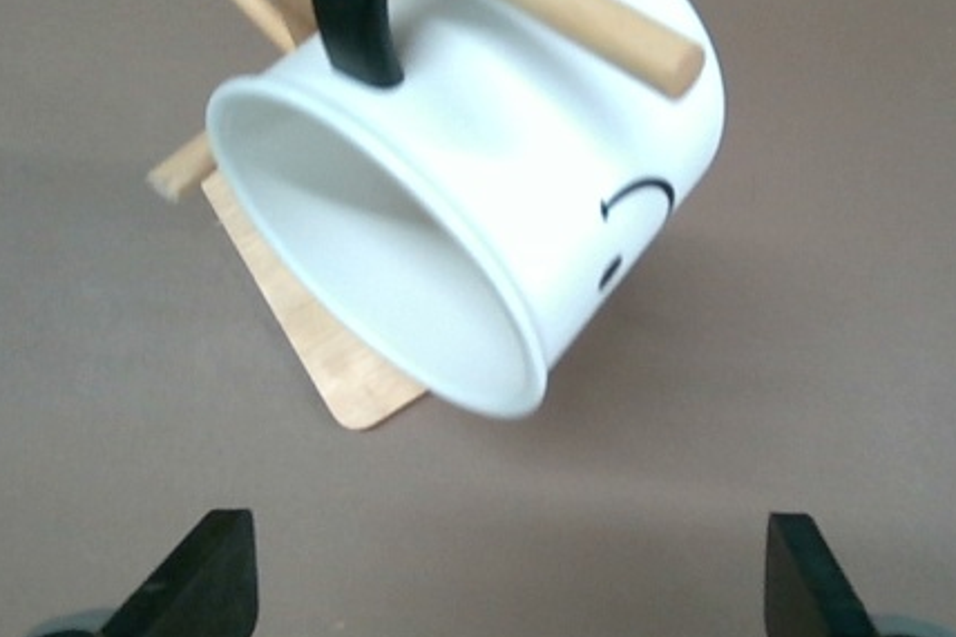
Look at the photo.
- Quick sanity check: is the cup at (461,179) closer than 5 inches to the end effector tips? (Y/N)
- Y
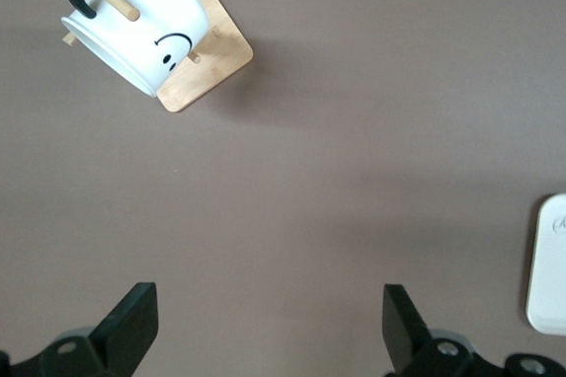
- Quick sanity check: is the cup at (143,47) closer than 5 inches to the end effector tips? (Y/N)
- N
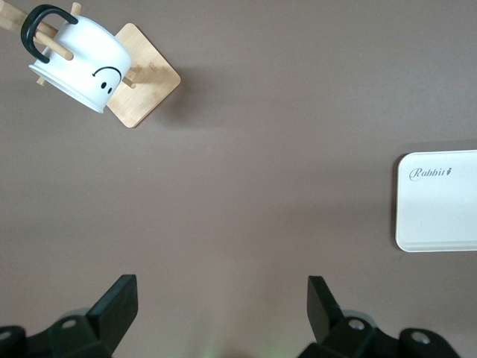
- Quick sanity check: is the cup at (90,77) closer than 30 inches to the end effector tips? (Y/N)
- Y
